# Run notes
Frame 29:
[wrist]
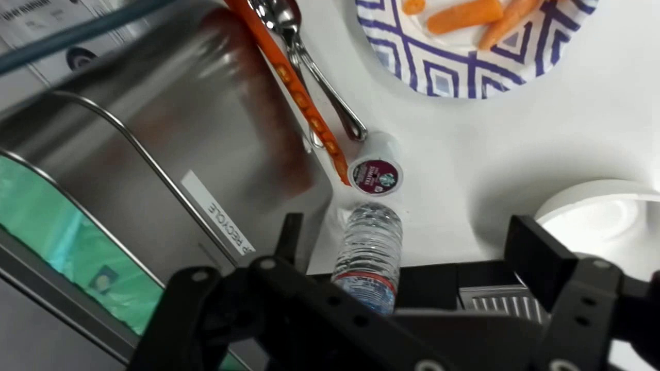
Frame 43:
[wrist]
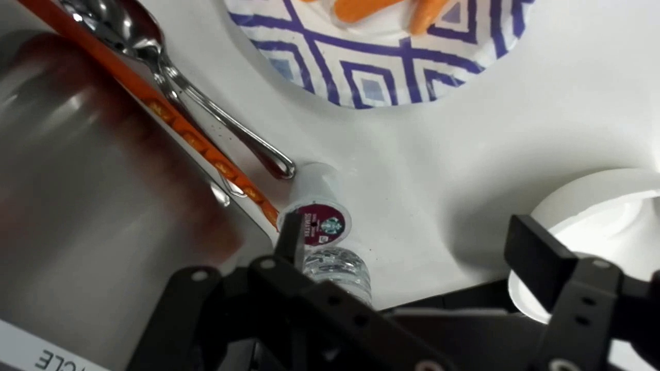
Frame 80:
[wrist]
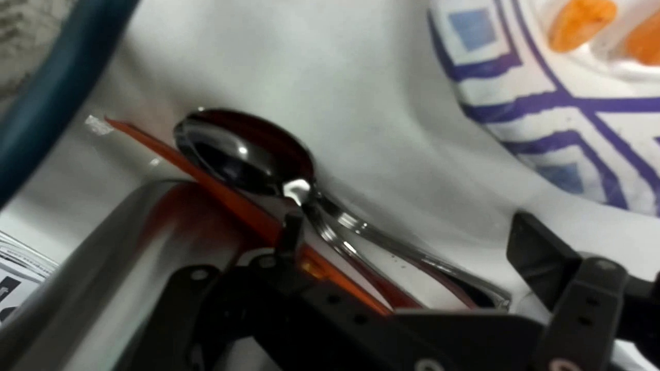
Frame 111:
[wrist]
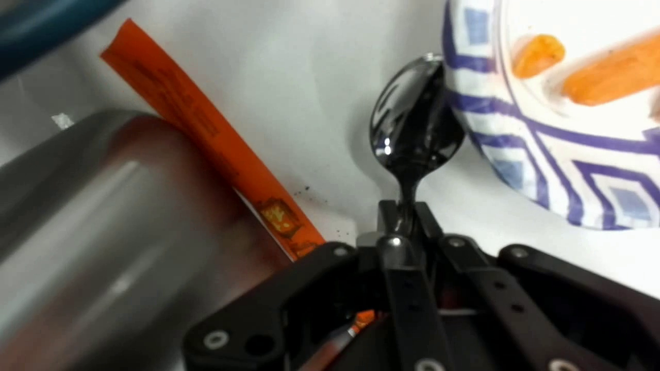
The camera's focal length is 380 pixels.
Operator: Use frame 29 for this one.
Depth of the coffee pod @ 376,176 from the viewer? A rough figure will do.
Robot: 339 mm.
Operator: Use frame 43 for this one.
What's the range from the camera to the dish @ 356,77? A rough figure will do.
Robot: I'd say 202 mm.
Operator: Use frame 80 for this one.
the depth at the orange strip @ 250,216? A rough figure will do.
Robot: I'd say 159 mm.
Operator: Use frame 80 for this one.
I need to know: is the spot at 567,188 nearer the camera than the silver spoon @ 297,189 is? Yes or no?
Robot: yes
